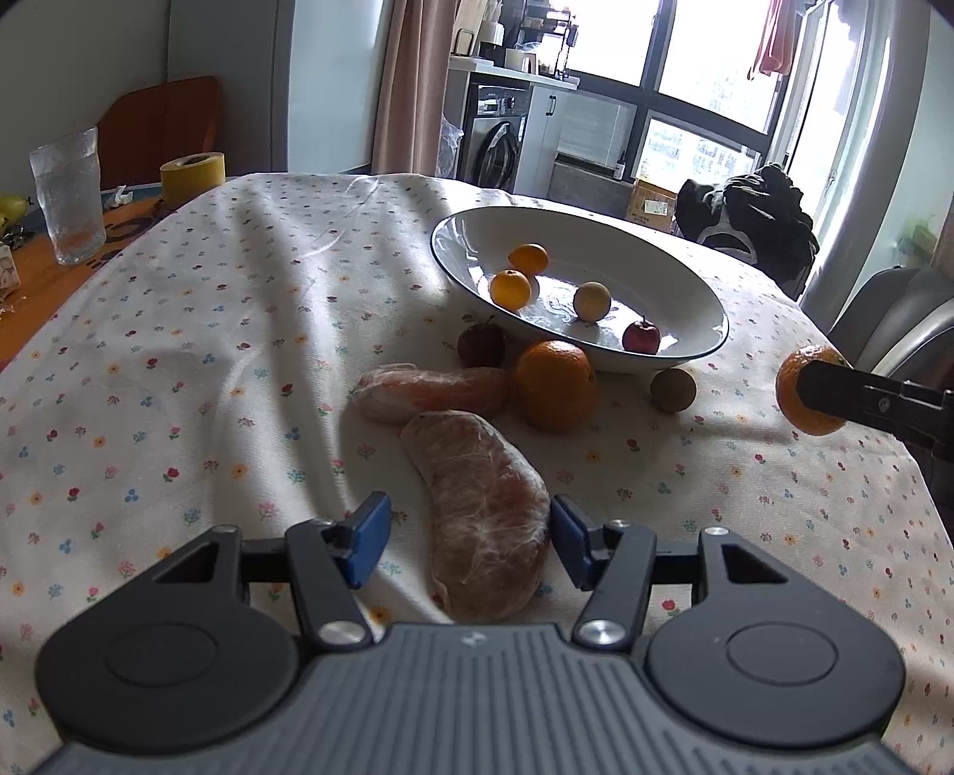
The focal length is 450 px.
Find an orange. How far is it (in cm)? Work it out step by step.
Position in the image: (554, 391)
Opposite edges: (533, 345), (574, 427)
Size in pixels = √((574 - 533)² + (427 - 345)²) = 92 px
Physical size ≈ 4.1 cm
Distance = focal length · physical size / size in pixels = 450 · 4.1 / 92 = 20.1 cm
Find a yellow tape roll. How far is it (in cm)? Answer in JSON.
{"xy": [190, 176], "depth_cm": 36.4}
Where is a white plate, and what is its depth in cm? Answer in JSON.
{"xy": [471, 243], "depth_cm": 30.5}
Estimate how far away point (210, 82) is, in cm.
70.7
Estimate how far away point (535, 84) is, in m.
1.729
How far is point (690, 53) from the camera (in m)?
1.738
